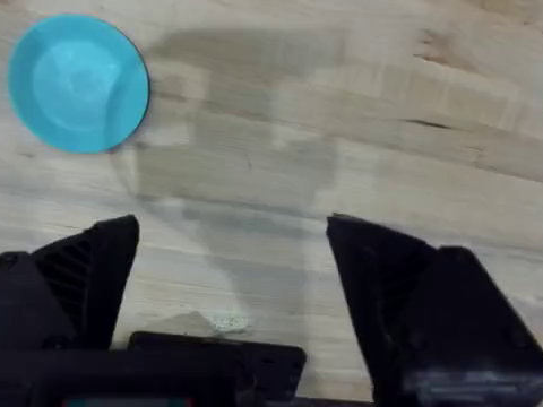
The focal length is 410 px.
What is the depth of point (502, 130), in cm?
43.4
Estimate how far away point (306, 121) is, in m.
0.400
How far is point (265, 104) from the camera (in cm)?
38.9
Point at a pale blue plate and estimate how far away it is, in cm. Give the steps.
Position in the image: (78, 71)
Opposite edges: (8, 83), (148, 83)
Span in the image = 148 - 8 = 140 px
Actual span ~ 11.6 cm
Depth = focal length * actual span / span in the image = 410 * 11.6 / 140 = 34.0 cm
